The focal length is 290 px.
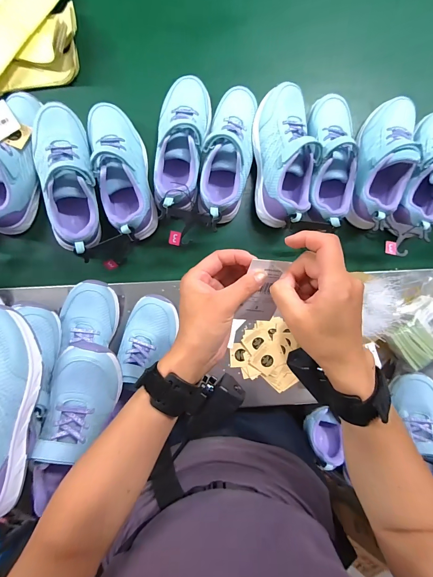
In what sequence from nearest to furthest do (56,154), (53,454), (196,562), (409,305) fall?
1. (196,562)
2. (53,454)
3. (56,154)
4. (409,305)

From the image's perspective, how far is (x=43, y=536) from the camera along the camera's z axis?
235 mm

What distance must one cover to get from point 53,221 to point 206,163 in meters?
0.272

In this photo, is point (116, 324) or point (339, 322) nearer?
point (339, 322)

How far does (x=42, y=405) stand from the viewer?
14.80 inches

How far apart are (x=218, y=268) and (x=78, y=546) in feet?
0.841

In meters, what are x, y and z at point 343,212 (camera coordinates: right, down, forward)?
(0.218, -0.129, 0.488)

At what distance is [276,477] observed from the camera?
0.379 metres

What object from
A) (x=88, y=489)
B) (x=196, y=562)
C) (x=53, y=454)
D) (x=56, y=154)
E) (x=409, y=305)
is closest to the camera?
(x=196, y=562)

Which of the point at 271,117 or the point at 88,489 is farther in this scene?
the point at 271,117

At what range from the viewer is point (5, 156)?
461 millimetres

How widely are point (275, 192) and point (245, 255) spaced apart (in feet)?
0.834

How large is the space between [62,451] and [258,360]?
32.3 centimetres

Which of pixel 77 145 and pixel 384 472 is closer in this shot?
pixel 384 472

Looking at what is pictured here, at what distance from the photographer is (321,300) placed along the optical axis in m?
0.232

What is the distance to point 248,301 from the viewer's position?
11.92 inches

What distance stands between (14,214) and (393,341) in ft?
2.272

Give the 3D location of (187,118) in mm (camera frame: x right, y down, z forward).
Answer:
(-49, -290, 487)

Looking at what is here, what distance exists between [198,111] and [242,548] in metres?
0.593

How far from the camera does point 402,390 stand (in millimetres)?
506

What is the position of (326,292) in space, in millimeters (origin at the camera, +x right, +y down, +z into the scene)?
(88, 3, 229)

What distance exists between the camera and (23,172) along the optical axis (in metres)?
0.484

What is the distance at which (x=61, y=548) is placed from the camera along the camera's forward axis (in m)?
0.224
